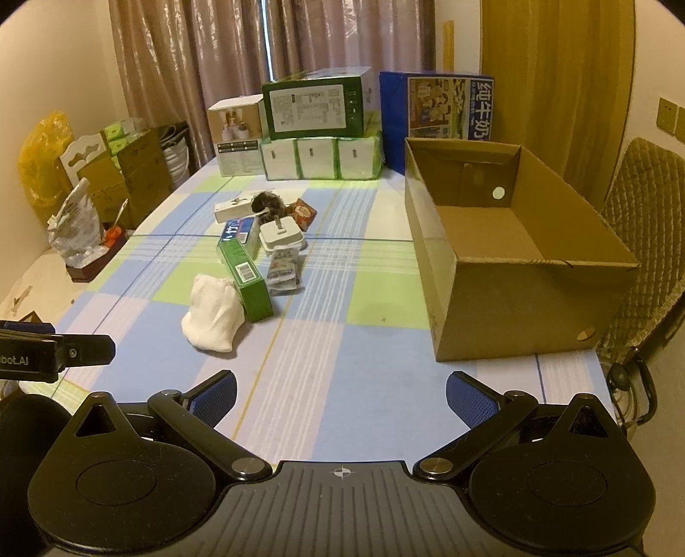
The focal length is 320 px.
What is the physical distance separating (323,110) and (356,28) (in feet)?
3.451

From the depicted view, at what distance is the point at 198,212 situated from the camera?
2.008ft

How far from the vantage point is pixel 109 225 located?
1.110 meters

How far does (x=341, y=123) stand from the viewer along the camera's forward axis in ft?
1.880

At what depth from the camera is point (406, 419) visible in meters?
0.278

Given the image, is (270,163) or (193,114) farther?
(193,114)

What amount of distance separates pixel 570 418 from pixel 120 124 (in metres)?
1.768

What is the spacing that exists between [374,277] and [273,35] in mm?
1487

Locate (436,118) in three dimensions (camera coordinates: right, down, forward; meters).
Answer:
(0.202, -0.376, 0.584)

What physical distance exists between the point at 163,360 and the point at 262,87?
1.768 ft

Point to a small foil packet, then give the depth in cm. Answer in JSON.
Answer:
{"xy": [284, 268], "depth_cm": 41.9}

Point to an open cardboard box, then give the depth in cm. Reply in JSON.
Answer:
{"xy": [513, 274], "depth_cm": 23.5}

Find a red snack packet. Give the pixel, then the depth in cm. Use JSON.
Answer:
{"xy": [303, 212], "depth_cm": 53.0}

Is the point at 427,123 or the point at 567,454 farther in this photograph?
the point at 427,123

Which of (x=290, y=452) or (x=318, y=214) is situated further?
(x=318, y=214)

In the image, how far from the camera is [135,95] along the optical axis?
1.414 metres

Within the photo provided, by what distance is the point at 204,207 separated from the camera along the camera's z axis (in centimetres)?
62.6

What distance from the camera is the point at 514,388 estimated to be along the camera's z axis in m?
0.285

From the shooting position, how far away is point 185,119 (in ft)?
4.915

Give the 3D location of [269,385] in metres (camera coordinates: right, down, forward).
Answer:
(-0.072, 0.091, 0.313)
